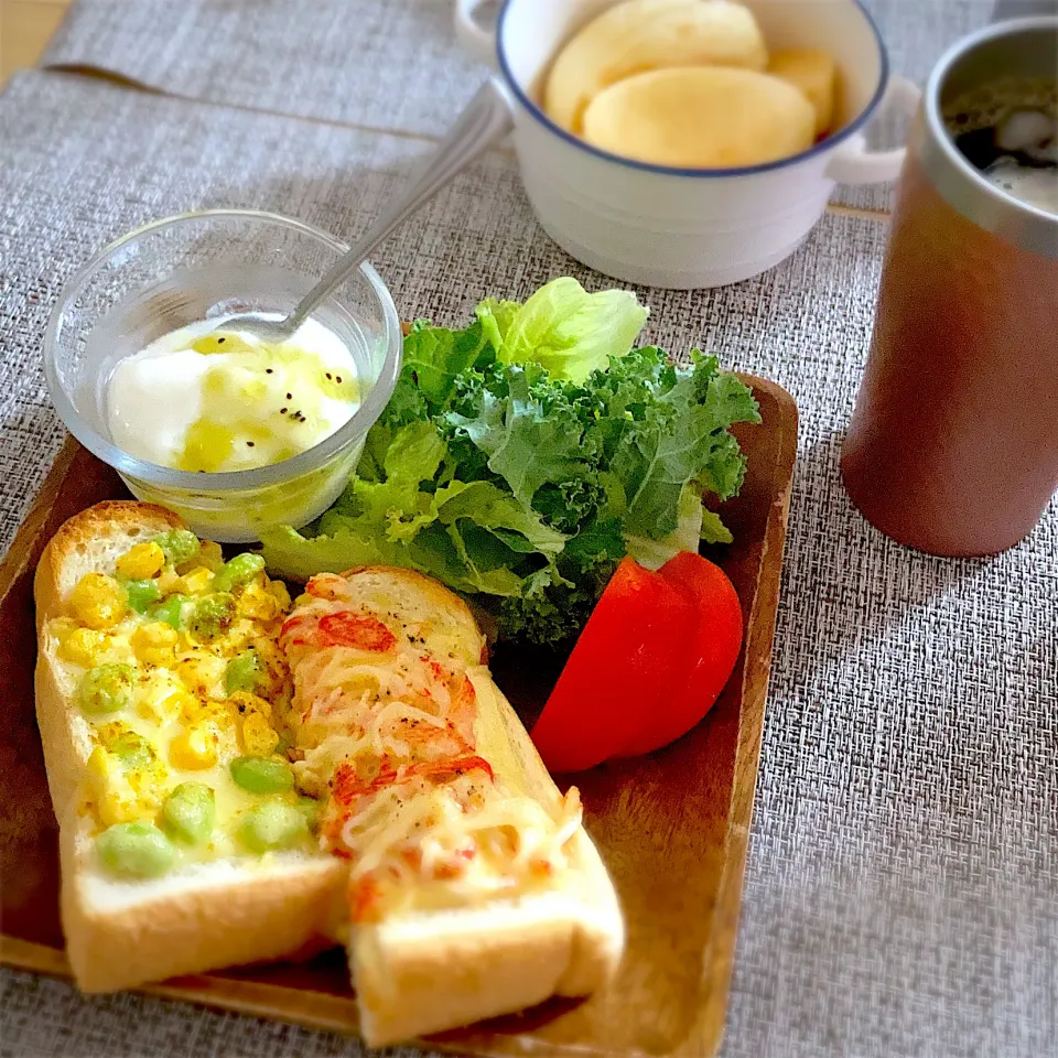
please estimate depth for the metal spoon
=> about 44.0cm
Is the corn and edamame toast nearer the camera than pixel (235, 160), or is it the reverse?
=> the corn and edamame toast
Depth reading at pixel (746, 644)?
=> about 42.5cm
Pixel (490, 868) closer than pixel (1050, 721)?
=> yes
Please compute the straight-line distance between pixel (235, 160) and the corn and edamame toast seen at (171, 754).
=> about 26.5cm
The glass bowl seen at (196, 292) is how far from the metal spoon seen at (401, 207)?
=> about 7.6cm
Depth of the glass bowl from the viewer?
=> about 48.4cm
